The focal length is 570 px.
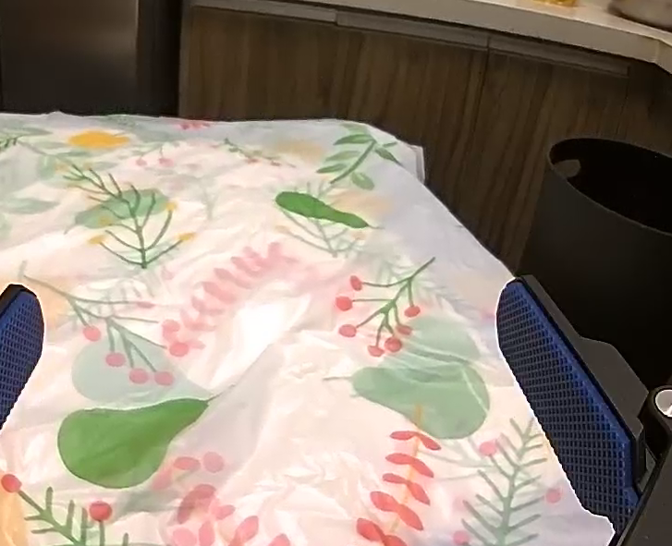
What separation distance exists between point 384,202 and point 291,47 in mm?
599

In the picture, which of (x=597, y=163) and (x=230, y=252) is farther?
(x=597, y=163)

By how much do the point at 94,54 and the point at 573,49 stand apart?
918 mm

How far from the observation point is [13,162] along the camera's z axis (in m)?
0.459

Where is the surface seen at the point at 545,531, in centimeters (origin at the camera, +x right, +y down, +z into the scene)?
(11.6, 14.8, 27.3)

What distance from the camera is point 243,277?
396 millimetres

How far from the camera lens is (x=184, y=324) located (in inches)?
13.70

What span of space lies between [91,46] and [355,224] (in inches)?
29.40

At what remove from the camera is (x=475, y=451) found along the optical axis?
31.0cm

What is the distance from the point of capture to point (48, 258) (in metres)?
0.369

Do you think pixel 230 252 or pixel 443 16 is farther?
pixel 443 16

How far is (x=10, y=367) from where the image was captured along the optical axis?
0.297 ft

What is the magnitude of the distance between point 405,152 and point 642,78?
0.582 m

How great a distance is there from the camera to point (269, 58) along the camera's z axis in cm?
103.0

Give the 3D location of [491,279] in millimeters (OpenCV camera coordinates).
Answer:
(127, 9, 455)

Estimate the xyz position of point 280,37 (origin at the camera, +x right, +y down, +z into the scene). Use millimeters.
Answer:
(-102, -446, 1003)

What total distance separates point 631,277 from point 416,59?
710mm

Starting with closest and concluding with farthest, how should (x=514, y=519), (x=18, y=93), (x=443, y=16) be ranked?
(x=514, y=519) < (x=443, y=16) < (x=18, y=93)

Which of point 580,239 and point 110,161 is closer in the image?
point 580,239

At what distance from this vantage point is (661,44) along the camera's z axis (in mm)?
858

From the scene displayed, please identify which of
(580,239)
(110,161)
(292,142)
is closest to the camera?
(580,239)

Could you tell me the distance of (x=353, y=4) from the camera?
3.074 ft

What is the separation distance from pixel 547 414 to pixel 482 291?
0.348 m
